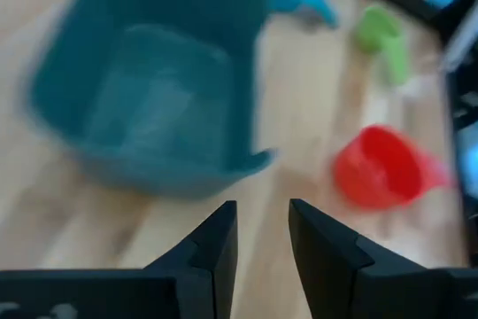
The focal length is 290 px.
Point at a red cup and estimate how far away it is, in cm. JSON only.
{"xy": [386, 173], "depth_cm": 30.6}
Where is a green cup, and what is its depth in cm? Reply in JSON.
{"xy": [380, 38], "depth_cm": 43.3}
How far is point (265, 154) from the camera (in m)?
0.191
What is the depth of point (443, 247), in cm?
32.6
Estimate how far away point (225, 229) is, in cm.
7.8
